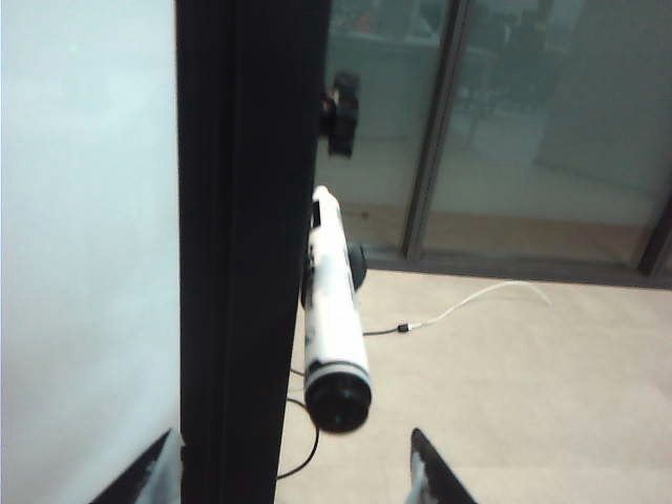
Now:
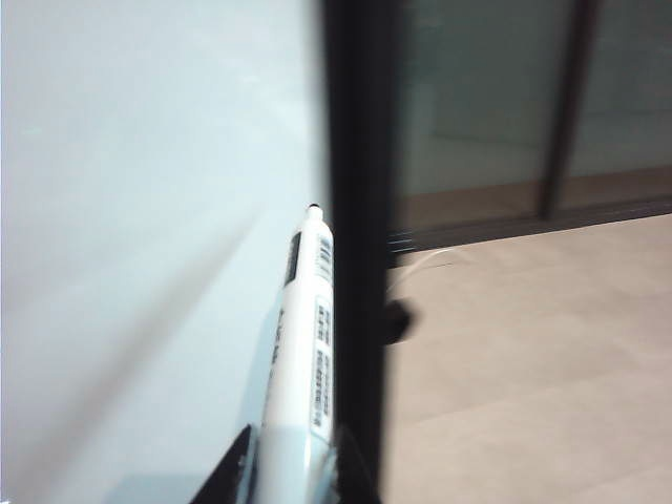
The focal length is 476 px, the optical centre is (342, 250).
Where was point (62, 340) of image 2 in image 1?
out of view
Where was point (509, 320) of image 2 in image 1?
[578, 377]
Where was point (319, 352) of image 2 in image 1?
moved
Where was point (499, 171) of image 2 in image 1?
[599, 208]
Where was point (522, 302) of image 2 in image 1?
[597, 361]
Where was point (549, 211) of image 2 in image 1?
[651, 265]
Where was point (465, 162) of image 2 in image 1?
[561, 190]
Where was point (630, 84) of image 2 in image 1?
out of view
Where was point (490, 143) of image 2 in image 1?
[595, 174]
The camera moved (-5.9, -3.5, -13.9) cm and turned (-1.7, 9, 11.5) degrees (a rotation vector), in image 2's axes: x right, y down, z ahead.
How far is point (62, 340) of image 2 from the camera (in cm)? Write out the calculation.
Same point in image 1: out of view, so can't triangulate
Depth by eye ≈ 23.0 cm
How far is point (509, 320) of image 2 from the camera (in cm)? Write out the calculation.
Same point in image 1: (578, 377)
Lens distortion: small
Corrected for the turn = (578, 377) rotated by (1.7, -9, -11.5) degrees = (508, 316)
Disparity in y = 316 - 320 = -4 px, too small to triangulate
Depth by eye ≈ 174.3 cm
